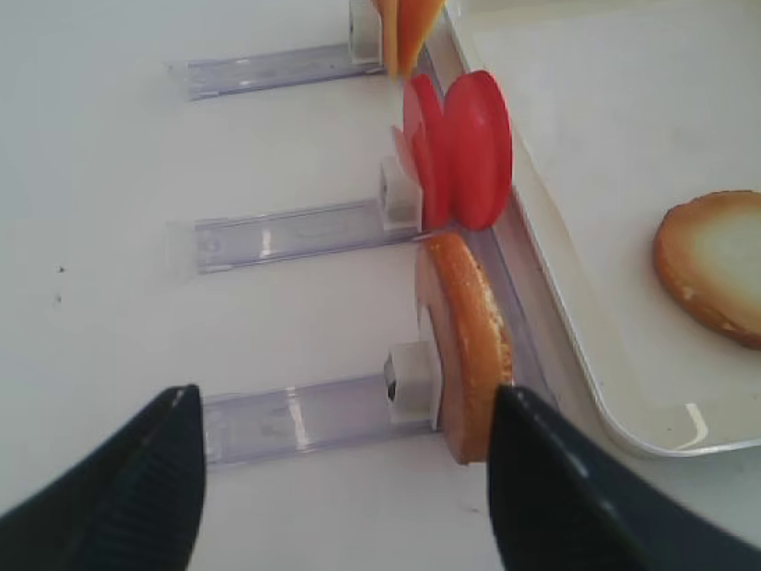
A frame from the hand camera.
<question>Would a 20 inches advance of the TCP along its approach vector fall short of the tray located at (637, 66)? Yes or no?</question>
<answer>No.</answer>
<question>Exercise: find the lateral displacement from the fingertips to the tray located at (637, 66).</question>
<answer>Right: 8.1 inches.</answer>
